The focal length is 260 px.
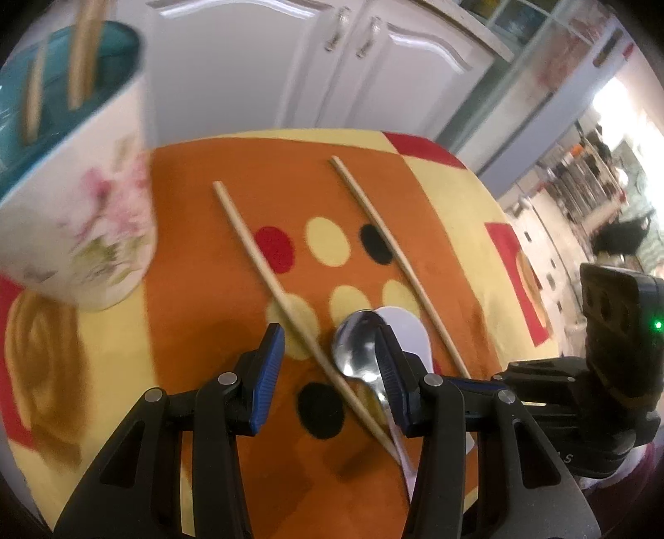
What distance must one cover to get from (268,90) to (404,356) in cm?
53.8

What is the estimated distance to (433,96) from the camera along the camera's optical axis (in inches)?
21.23

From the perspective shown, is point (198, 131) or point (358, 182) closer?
point (358, 182)

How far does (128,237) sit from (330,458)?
0.161m

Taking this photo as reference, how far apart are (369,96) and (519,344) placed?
1.939ft

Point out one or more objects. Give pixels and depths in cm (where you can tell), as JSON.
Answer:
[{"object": "flowered cup", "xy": [83, 216]}, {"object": "metal spoon", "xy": [357, 348], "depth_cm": 13.7}]

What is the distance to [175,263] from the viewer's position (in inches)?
5.54

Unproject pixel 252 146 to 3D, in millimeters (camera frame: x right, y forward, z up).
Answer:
(-68, 203, 113)

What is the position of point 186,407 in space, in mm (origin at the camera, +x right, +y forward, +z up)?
(-47, 66, -45)

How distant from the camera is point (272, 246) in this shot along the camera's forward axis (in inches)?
6.59

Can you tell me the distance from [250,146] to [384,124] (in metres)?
0.551

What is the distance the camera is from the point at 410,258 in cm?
20.1

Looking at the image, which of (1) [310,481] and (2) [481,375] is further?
(2) [481,375]

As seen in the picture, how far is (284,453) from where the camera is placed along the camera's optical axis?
0.373 feet

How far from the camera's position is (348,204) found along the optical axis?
205mm

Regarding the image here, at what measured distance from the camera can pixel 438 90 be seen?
519 mm

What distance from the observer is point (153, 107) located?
1.080ft

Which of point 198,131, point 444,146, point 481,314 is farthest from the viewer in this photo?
point 444,146
